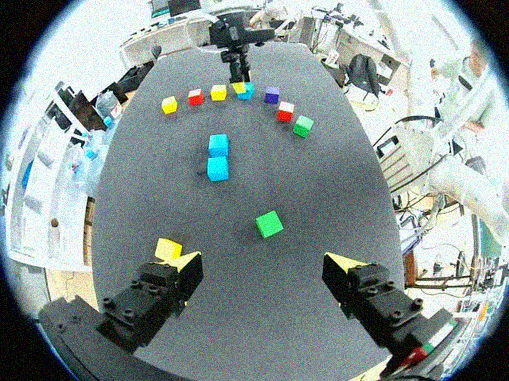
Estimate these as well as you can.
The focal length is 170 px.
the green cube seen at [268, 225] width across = 3.5 cm
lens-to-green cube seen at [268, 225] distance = 23.1 cm
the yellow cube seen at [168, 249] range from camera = 20.9 cm
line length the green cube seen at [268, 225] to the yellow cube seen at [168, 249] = 15.1 cm
